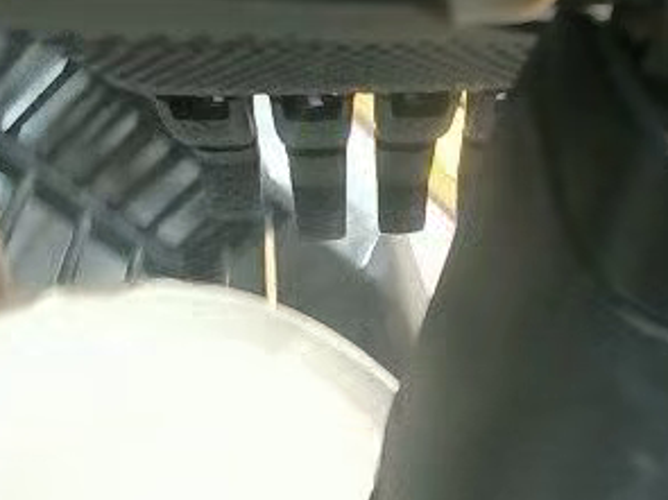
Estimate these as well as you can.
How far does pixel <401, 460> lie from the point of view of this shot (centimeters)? 7 centimeters
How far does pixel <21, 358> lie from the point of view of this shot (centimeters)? 20 centimeters
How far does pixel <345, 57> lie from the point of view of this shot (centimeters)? 8 centimeters
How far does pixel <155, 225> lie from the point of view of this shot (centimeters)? 37 centimeters
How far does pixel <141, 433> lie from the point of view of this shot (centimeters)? 22 centimeters
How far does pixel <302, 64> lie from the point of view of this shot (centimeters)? 9 centimeters
